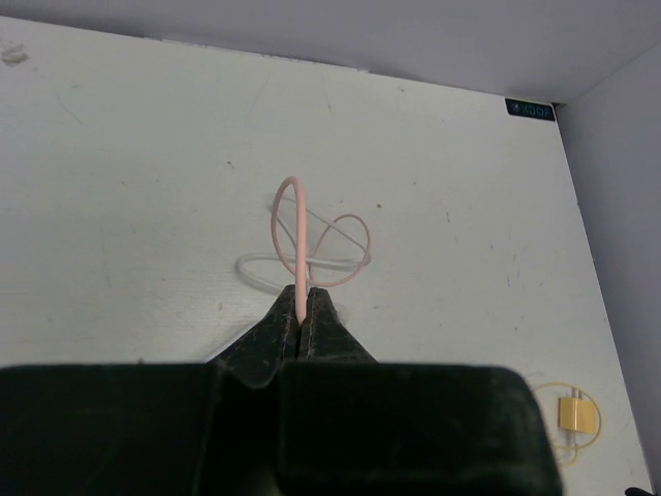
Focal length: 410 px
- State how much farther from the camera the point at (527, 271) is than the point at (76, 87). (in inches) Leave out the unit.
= 5.8
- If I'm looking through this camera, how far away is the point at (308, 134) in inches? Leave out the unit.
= 22.0
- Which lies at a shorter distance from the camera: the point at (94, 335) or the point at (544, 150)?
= point at (94, 335)
